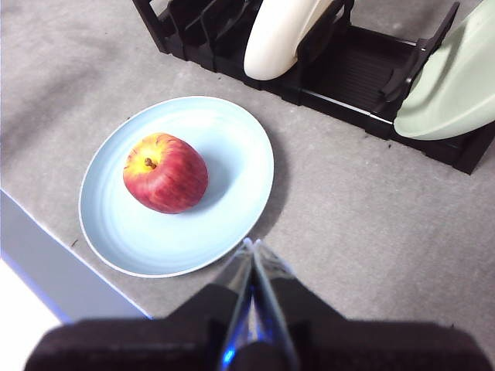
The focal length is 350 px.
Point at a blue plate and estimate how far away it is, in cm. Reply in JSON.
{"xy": [224, 154], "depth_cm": 37.3}
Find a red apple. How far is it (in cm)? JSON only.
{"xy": [164, 172], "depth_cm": 29.3}
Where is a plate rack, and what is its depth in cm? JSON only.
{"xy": [348, 76], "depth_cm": 38.7}
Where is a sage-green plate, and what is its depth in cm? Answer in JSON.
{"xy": [453, 85], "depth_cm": 32.8}
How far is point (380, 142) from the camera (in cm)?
34.7
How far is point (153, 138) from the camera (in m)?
0.313
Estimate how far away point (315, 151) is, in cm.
35.6
